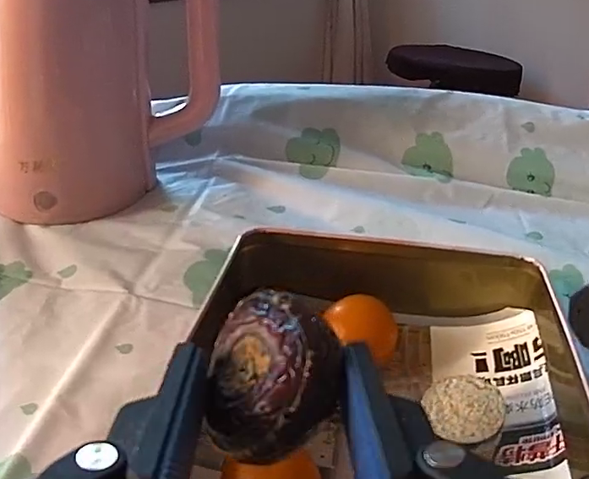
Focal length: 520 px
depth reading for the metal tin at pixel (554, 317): 20 centimeters
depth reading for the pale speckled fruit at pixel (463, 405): 17 centimeters
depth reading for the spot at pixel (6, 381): 21 centimeters
